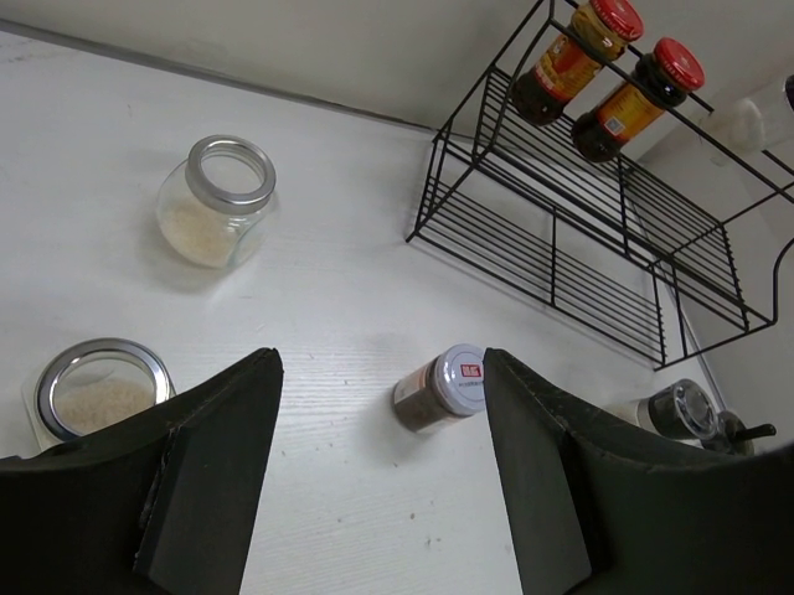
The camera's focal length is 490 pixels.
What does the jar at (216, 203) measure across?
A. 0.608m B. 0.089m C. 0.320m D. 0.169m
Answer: B
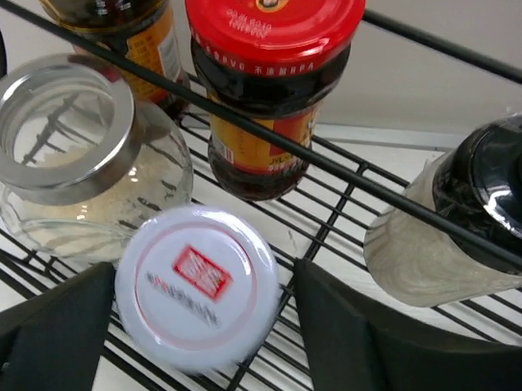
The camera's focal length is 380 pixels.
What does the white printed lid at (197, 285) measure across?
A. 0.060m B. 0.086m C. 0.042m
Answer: A
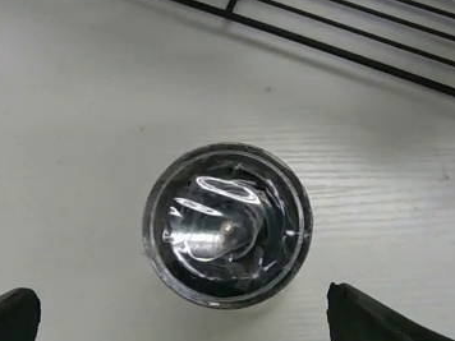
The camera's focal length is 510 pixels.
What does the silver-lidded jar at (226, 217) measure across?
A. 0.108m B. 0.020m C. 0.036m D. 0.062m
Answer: D
